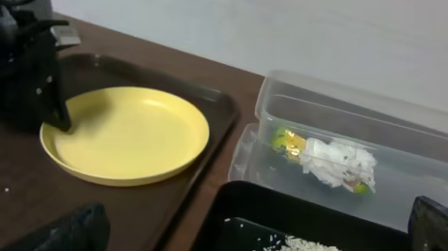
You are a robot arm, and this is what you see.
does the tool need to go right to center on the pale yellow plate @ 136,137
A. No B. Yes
A
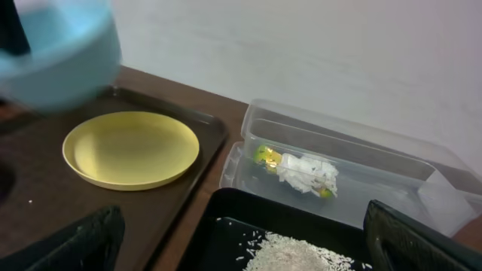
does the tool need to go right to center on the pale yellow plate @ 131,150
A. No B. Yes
A
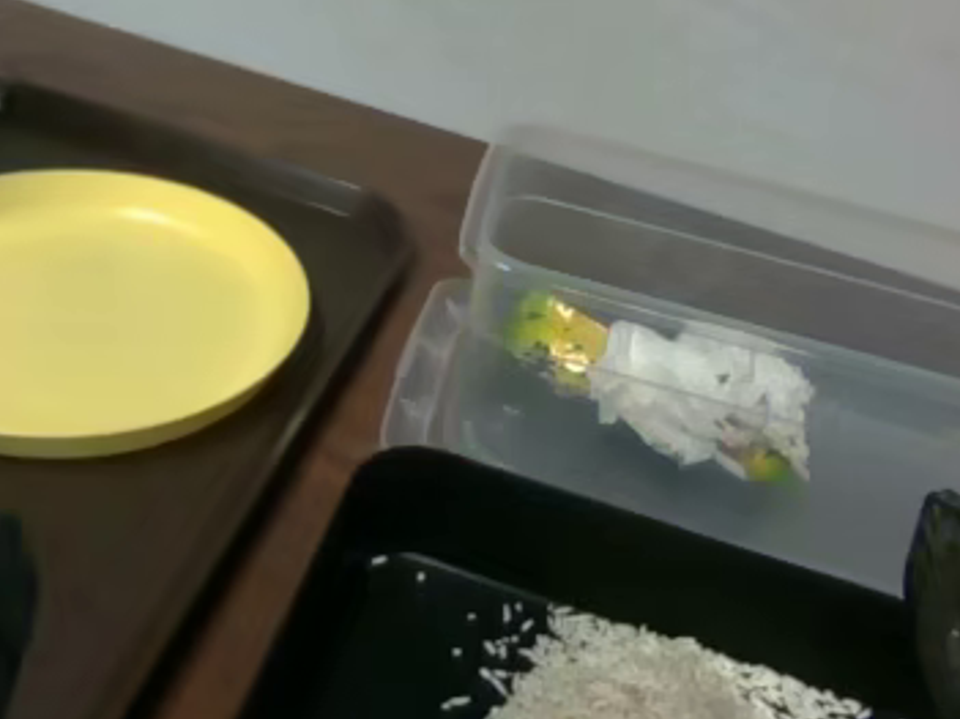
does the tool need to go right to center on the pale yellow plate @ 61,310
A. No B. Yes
A
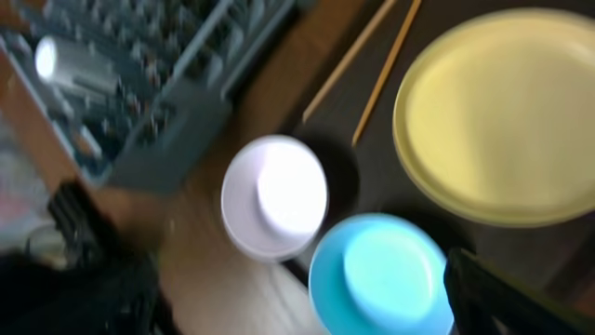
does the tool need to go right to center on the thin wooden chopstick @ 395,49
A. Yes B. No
A
